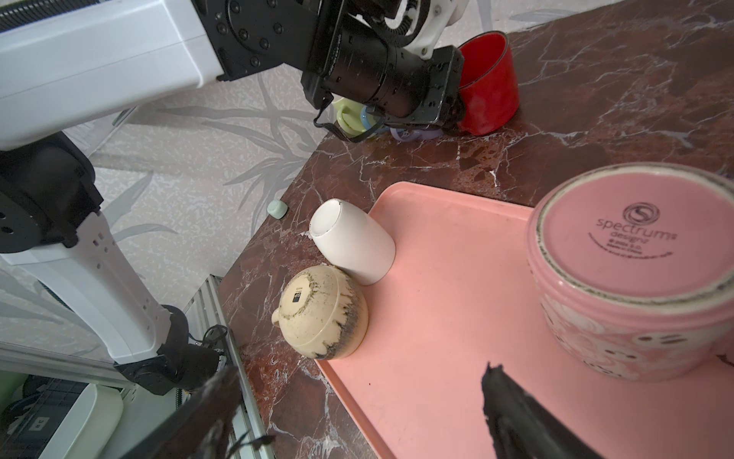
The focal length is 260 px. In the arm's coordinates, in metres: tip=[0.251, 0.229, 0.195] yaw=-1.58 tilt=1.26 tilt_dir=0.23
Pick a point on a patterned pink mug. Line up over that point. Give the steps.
Patterned pink mug: at (635, 278)
Where the gripper would land: (492, 430)
Gap right in the image ~ 0.103 m
Gap up in the image ~ 0.037 m
Image right, in the arm's axes = (cos(yaw), sin(yaw)) = (cos(-1.58), sin(-1.58)) = (-0.009, -1.000)
Image up, in the arm's axes = (-sin(yaw), cos(yaw)) = (1.000, -0.009)
Move = gap right * image right + gap up * image up = 0.103 * (-0.009, -1.000) + 0.037 * (1.000, -0.009) = (0.036, -0.103) m
New position = tip + move = (0.251, 0.229) + (0.036, -0.103) = (0.287, 0.126) m
Distance to move = sqrt(0.036**2 + (-0.103)**2) = 0.109 m
Lined up already (within 0.02 m)? 0.109 >= 0.02, so no
